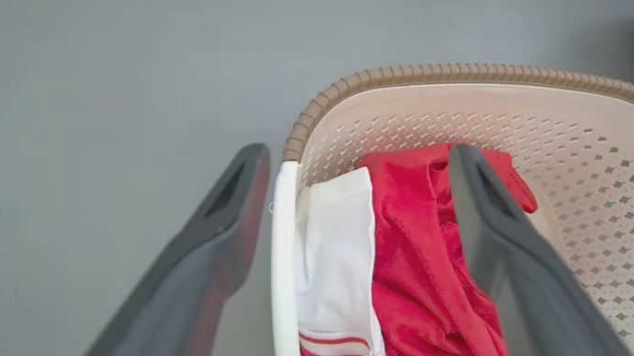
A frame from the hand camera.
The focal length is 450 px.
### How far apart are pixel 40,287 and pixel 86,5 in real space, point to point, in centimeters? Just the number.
22.9

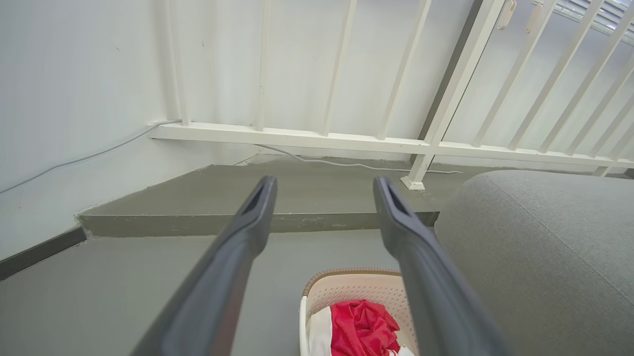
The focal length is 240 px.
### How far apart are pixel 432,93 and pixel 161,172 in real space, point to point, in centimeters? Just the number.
106.1

